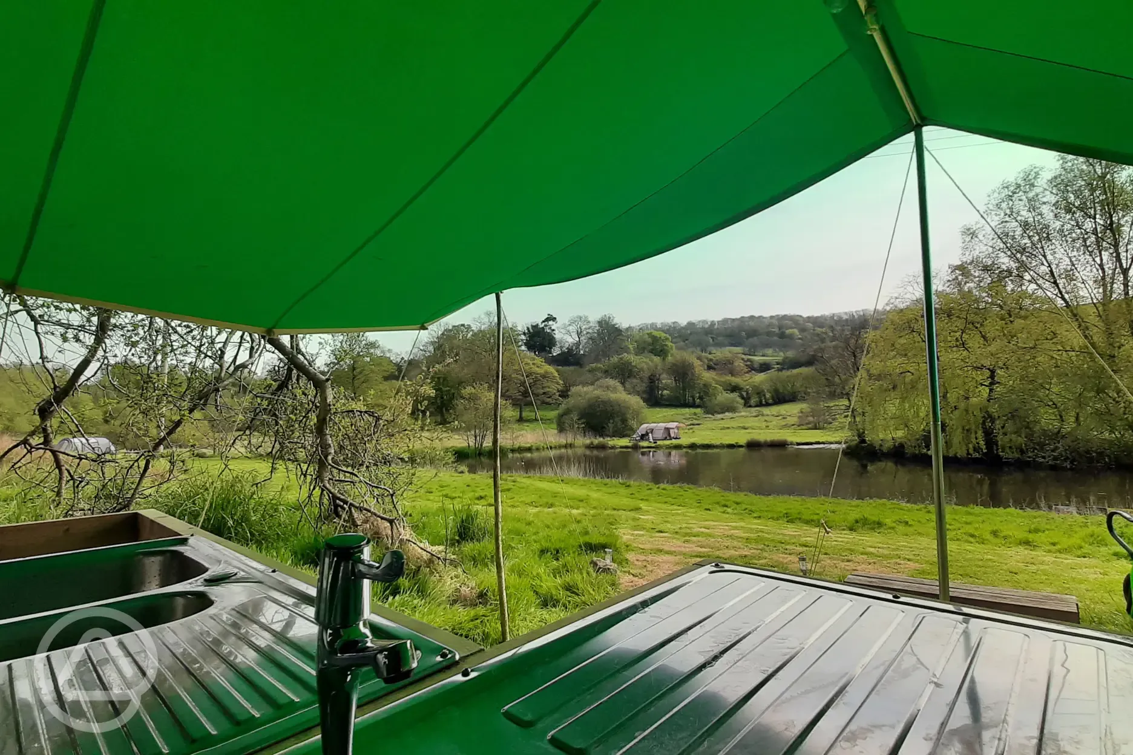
**I'm trying to figure out if the wooden plank at <977, 596> or the metal stake at <934, 369> is closer to the camera. Which?**
The metal stake

**Verify: pixel <356, 559> has smaller depth from the camera than pixel <975, 438>. Reply YES or NO.**
YES

**closer one? pixel <1072, 521> / pixel <146, 555>**
Pixel <146, 555>

